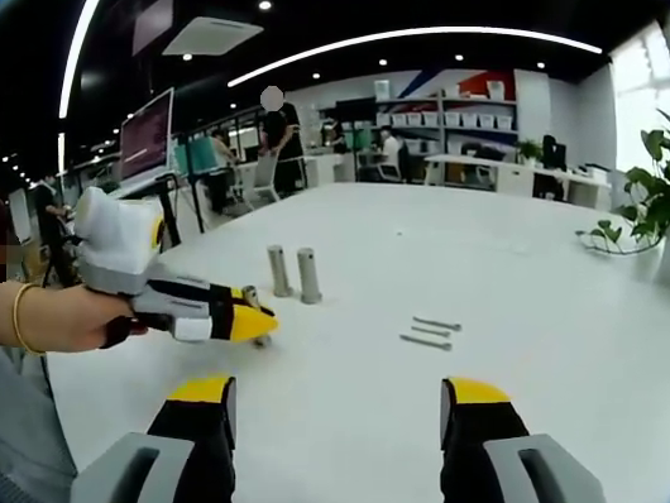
Q1. What's the camera depth reading for the spot at pixel (464, 73), in inches? Answer in JSON.
A1. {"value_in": 162.0}

Q2. What is the distance between the camera and the spot at pixel (431, 282), in inches? Answer in JSON.
A2. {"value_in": 13.2}

Q3. checking depth order, the spot at pixel (502, 129) or the spot at pixel (407, 306) nearer the camera? Answer in JSON.
A3. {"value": "spot at pixel (407, 306)"}

Q4. Looking at this photo, is the spot at pixel (259, 464) or the spot at pixel (329, 247) farther from where the picture was taken? Answer in JSON.
A4. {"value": "spot at pixel (329, 247)"}

Q5. How far back from the lens is the spot at pixel (512, 99), in inches? Answer in JSON.
A5. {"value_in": 148.5}

Q6. Distance, the spot at pixel (502, 129) to the spot at pixel (407, 306), in inches? Answer in JSON.
A6. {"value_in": 215.2}

